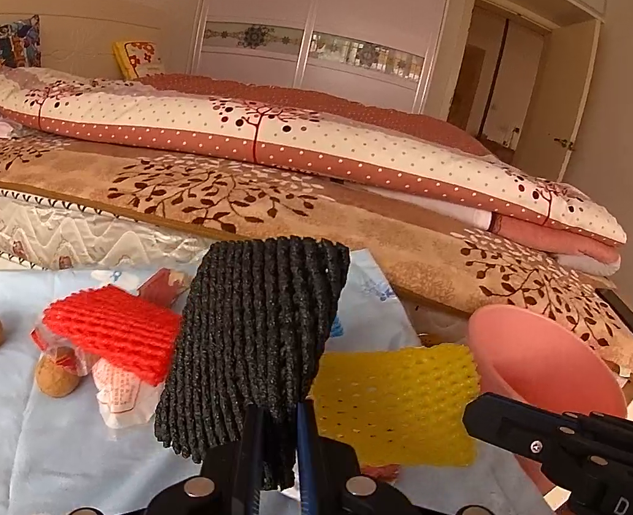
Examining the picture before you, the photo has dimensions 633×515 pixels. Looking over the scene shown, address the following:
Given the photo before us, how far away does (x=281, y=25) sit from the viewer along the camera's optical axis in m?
2.401

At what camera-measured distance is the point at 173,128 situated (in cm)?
74.0

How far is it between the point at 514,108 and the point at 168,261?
362.3 cm

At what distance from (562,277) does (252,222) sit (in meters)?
0.606

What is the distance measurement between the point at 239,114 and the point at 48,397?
26.17 inches

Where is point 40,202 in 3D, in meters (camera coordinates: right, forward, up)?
(-0.522, 0.582, 0.129)

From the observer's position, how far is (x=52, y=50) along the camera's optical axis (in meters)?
1.115

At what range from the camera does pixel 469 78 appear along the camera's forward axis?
3141 mm

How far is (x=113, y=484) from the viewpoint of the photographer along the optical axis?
0.167 m

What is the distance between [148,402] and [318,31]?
109.46 inches

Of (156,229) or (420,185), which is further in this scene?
(420,185)

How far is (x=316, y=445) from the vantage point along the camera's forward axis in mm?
89

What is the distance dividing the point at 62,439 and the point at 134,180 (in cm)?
51.0

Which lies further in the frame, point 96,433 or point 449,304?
point 449,304

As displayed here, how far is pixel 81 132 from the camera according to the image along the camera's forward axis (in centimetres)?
76.0

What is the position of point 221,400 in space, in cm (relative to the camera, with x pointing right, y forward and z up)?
(-3.3, 12.3, -5.0)

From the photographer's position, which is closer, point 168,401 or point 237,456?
point 237,456

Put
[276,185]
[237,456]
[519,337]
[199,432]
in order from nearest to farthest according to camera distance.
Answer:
[237,456] → [199,432] → [519,337] → [276,185]

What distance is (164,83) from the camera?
1515 mm

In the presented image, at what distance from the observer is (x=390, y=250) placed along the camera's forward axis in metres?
0.551

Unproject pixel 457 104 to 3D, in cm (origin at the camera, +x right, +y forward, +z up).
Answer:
(137.2, 327.2, 150.6)

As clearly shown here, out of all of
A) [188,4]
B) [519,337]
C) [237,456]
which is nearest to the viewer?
[237,456]

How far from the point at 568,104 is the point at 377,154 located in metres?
2.572
